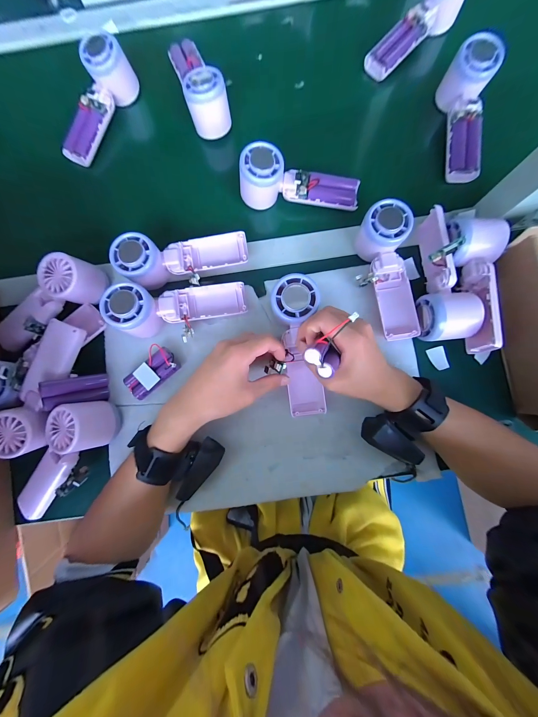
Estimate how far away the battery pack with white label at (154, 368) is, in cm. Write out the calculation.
Endpoints: (130, 392), (171, 351)
Real span ≈ 7.4 cm
Span in the image = √((171 - 130)² + (392 - 351)²) = 58 px
Focal length ≈ 250 px
Depth = focal length × real span / span in the image = 250 × 7.4 / 58 = 31.9 cm
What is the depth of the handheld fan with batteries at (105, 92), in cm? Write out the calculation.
Endpoints: (109, 32), (86, 167)
Real span ≈ 19.9 cm
Span in the image = √((109 - 86)² + (167 - 32)²) = 137 px
Depth = focal length × real span / span in the image = 250 × 19.9 / 137 = 36.3 cm
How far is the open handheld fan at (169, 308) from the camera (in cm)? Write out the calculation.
Endpoints: (100, 309), (247, 309)
Real span ≈ 18.7 cm
Span in the image = 247 - 100 = 147 px
Depth = focal length × real span / span in the image = 250 × 18.7 / 147 = 31.8 cm
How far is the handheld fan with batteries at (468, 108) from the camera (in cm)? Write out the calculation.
Endpoints: (479, 31), (447, 183)
Real span ≈ 21.6 cm
Span in the image = √((479 - 447)² + (183 - 31)²) = 155 px
Depth = focal length × real span / span in the image = 250 × 21.6 / 155 = 34.8 cm
